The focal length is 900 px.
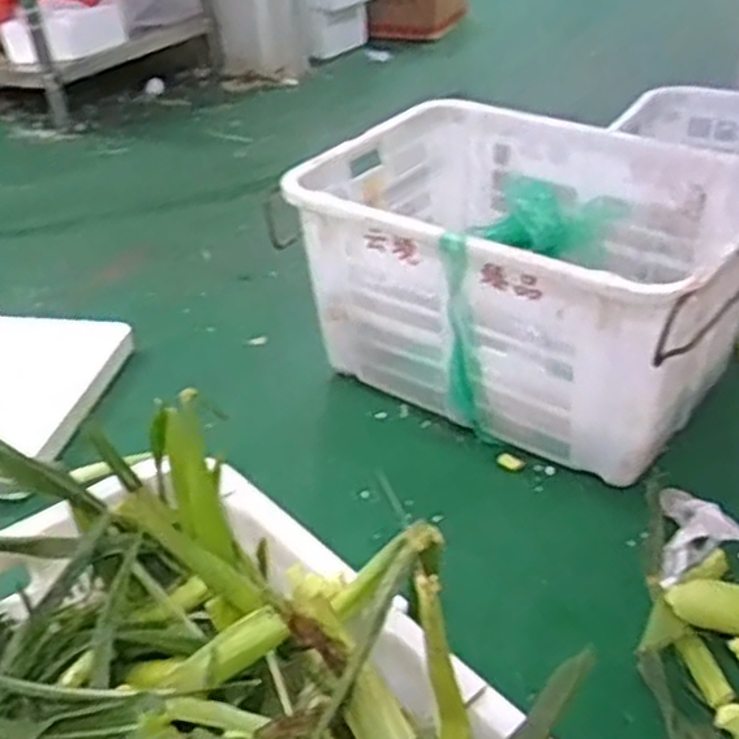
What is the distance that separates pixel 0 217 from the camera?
2099mm

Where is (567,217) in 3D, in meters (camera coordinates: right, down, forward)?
(0.353, -0.270, 1.615)

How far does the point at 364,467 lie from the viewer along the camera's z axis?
4.527 ft

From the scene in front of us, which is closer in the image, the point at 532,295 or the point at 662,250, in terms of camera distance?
the point at 532,295

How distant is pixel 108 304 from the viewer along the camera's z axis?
1907 mm

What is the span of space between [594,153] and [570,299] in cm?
47.8

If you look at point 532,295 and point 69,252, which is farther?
point 69,252

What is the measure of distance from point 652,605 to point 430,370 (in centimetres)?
49.0

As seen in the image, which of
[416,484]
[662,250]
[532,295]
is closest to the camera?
[532,295]

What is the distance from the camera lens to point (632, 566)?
1171mm

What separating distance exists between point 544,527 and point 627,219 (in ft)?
1.850

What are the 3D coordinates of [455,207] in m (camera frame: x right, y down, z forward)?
(0.165, -0.308, 1.741)

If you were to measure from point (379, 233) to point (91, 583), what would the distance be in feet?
2.233

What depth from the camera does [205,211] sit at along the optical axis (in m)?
2.160

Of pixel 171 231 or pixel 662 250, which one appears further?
pixel 171 231

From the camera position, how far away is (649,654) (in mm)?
1057

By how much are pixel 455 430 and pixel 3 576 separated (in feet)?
2.665

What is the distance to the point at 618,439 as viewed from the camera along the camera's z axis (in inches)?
50.24

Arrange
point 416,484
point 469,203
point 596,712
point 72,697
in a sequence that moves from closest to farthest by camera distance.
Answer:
point 72,697 < point 596,712 < point 416,484 < point 469,203

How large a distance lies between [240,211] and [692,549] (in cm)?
133.2

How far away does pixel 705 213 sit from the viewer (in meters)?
1.472

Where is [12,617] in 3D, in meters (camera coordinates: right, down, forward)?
(-0.316, 0.220, 0.792)

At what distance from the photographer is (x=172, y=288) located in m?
1.936
